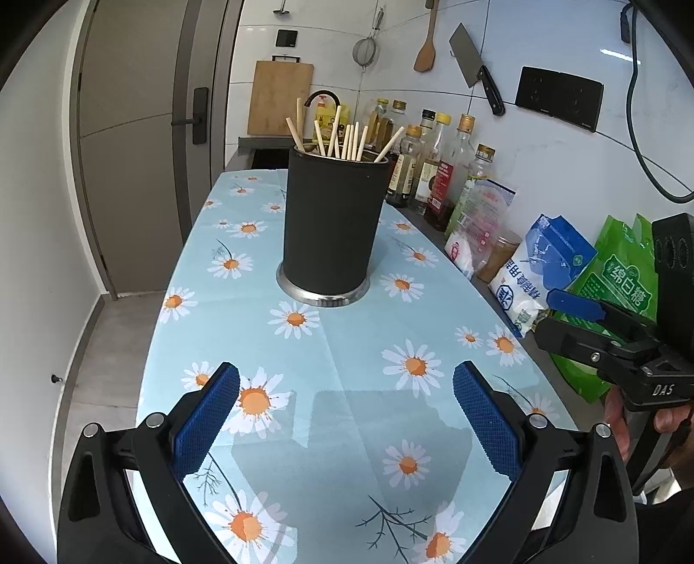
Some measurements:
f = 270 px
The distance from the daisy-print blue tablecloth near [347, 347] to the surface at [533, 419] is 8.2 inches.
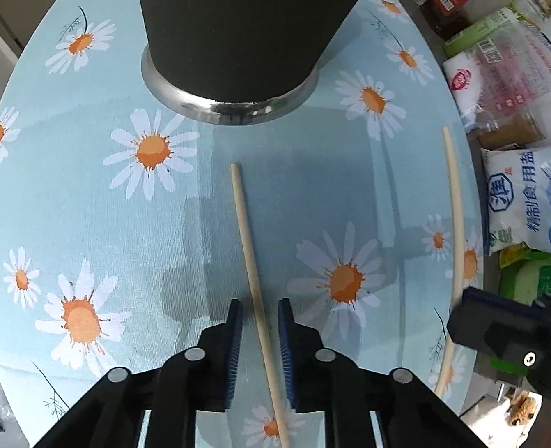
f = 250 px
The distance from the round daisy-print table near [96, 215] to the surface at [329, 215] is 5.2 inches.
